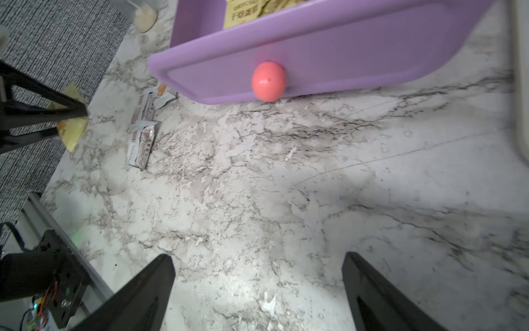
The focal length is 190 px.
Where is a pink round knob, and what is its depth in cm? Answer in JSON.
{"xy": [269, 78], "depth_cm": 11.9}
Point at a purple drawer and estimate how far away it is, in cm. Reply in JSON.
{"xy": [340, 45], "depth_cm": 9.9}
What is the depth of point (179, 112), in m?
0.333
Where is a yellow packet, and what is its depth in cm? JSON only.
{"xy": [243, 10], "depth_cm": 17.3}
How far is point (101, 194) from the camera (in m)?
0.356
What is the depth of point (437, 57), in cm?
9.8
